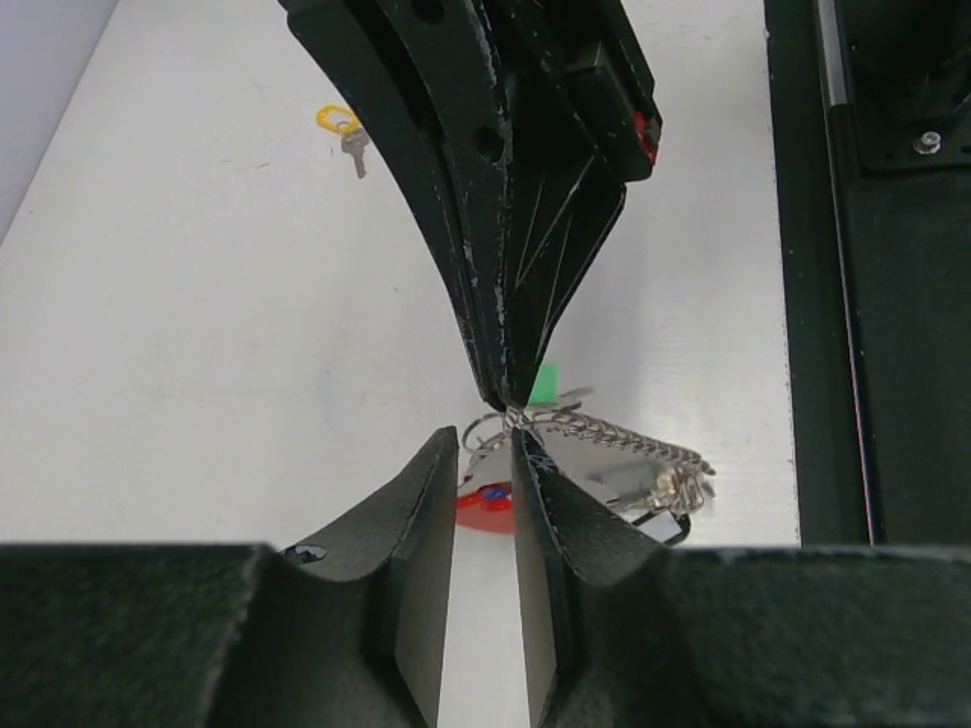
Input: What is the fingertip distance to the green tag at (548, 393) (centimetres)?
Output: 23.0 cm
